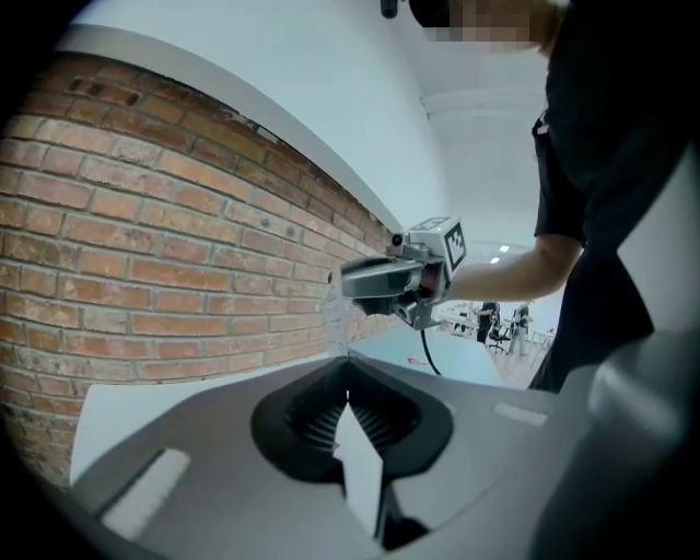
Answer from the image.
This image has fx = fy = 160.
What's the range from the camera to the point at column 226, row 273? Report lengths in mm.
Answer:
354 mm
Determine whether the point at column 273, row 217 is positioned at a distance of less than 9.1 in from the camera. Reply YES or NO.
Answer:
NO
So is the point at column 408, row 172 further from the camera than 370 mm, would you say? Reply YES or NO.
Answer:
YES
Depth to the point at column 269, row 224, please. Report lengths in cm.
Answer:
42.4 cm
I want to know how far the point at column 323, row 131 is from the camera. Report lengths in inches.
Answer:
13.0 in
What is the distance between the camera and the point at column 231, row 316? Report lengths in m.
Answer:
0.376 m
